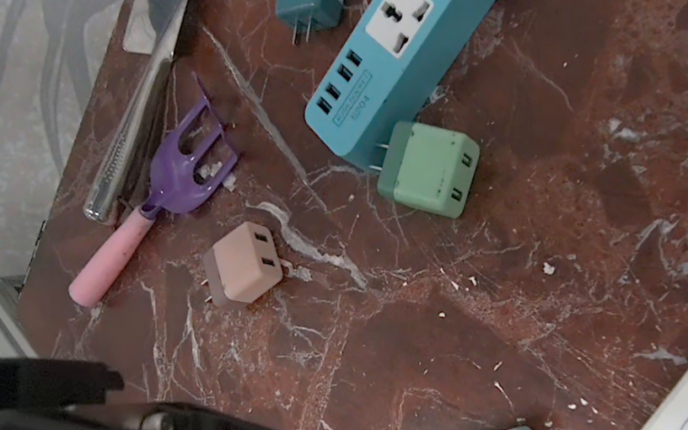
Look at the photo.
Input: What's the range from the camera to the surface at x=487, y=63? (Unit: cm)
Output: About 33.2 cm
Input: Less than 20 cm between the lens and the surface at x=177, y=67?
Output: No
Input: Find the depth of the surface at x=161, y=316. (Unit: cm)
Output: About 47.2 cm
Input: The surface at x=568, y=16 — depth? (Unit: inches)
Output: About 12.1 in
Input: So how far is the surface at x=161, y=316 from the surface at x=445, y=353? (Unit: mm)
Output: About 259 mm
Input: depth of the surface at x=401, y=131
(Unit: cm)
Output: About 32.7 cm
